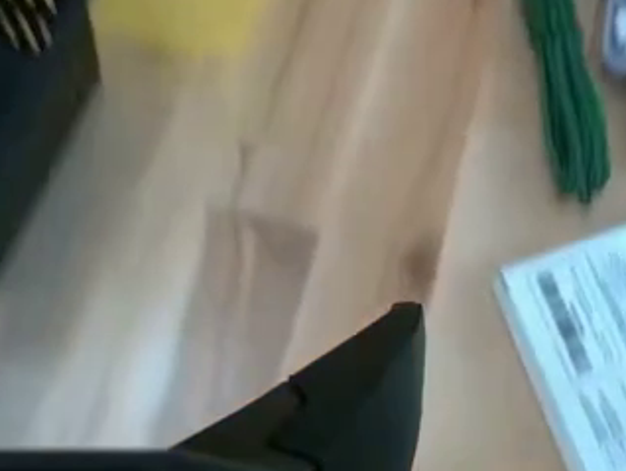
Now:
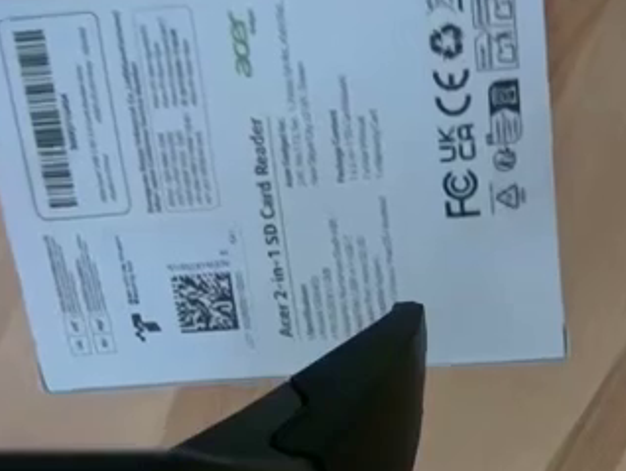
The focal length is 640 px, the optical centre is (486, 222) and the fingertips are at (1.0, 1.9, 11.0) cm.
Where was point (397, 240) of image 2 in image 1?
out of view
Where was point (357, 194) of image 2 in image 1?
out of view
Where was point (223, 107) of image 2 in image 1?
out of view
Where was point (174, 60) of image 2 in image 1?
[621, 271]
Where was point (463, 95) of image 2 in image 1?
out of view
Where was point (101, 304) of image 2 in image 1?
[620, 429]
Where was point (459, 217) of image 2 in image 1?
out of view
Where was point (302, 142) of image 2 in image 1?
out of view
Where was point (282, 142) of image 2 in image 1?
out of view
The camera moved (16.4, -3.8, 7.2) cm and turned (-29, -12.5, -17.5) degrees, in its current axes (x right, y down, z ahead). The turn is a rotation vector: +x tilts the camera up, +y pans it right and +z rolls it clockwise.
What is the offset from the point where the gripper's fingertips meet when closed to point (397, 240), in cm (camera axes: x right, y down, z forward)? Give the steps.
Match in image 1: out of view, so can't triangulate
Estimated depth ≈ 13.0 cm
Right of the camera = (x - centre x) · depth / focal length = (397 - 486) · 13.0 / 640 = -1.8 cm
Down from the camera = (y - centre y) · depth / focal length = (240 - 222) · 13.0 / 640 = 0.4 cm
Offset = (right, down, depth) - fingertips = (-1.8, 0.4, 13.0) - (1.0, 1.9, 11.0) = (-2.8, -1.5, 2.0) cm
Between the fingers? no
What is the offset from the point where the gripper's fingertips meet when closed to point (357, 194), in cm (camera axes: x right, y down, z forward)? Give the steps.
Match in image 1: out of view, so can't triangulate
Estimated depth ≈ 12.8 cm
Right of the camera = (x - centre x) · depth / focal length = (357 - 486) · 12.8 / 640 = -2.6 cm
Down from the camera = (y - centre y) · depth / focal length = (194 - 222) · 12.8 / 640 = -0.6 cm
Offset = (right, down, depth) - fingertips = (-2.6, -0.6, 12.8) - (1.0, 1.9, 11.0) = (-3.6, -2.5, 1.8) cm
Between the fingers? no
